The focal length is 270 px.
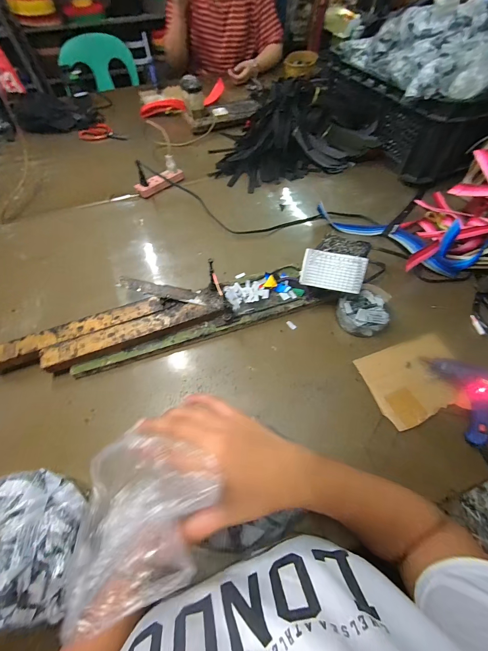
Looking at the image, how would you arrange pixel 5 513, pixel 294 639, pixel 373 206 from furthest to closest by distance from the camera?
pixel 373 206 > pixel 5 513 > pixel 294 639

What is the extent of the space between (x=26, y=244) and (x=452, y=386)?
103.7 cm

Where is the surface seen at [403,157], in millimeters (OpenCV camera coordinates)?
(429, -453, 735)

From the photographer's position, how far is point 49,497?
341mm

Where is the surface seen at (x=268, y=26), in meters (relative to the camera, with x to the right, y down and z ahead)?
(0.114, -1.375, 1.255)

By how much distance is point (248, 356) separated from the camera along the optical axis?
1.618ft

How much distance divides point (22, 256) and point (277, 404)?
2.589 ft

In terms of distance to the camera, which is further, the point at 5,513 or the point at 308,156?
the point at 308,156

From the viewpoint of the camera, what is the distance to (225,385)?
0.468 m

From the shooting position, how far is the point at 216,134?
938mm

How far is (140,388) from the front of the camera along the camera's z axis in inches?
18.45

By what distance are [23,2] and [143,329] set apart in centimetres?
243.4

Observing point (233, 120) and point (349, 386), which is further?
point (233, 120)

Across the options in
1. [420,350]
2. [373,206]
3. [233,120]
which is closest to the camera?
[420,350]

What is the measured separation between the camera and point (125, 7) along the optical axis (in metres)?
1.804

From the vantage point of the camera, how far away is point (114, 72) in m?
1.578

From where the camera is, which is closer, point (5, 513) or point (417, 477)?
point (5, 513)

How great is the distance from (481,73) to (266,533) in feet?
3.098

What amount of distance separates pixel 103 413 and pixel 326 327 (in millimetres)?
419

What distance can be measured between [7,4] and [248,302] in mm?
2428

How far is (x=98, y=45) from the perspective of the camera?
1484 millimetres

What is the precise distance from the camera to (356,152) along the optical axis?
2.606 feet

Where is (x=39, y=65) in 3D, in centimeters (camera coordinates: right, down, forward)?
(-131.0, -166.3, 174.6)
